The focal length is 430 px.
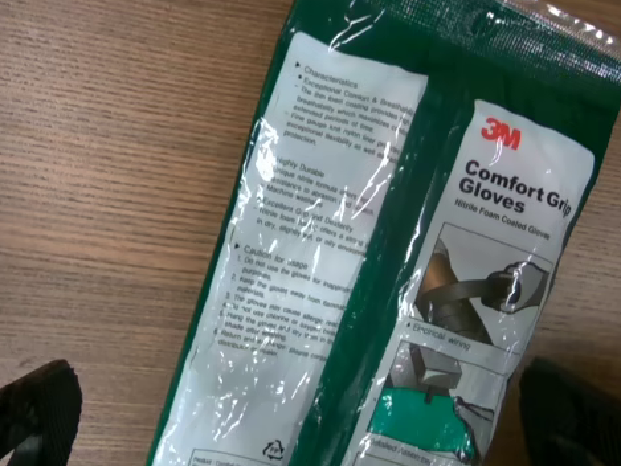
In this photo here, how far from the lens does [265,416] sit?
16.2cm

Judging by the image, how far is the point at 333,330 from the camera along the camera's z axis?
0.16 metres

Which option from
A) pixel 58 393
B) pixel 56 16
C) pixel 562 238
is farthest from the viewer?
pixel 562 238

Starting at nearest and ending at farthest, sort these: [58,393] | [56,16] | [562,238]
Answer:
[58,393] < [56,16] < [562,238]

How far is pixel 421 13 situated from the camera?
159mm

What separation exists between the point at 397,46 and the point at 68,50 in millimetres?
119

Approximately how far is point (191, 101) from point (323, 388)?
0.390 ft

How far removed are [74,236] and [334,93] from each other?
109mm

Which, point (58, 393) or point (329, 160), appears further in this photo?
point (329, 160)

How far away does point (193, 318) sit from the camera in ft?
0.52

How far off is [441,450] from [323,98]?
143 millimetres

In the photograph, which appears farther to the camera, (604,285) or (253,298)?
(604,285)

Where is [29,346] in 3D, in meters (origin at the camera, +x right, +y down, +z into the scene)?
(-0.106, 0.043, 0.159)

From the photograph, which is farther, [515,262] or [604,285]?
[604,285]

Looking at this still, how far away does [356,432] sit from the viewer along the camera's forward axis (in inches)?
6.54

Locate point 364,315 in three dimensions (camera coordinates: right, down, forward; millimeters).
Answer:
(20, 31, 163)

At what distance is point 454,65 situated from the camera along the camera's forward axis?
0.526 ft

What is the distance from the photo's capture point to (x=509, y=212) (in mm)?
165

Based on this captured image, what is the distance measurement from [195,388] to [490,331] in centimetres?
11.4

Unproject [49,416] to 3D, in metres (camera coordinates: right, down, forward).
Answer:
(-0.050, 0.035, 0.080)

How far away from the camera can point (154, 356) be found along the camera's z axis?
6.50 inches

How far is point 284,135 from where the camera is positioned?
154mm

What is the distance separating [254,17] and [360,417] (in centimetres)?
15.6
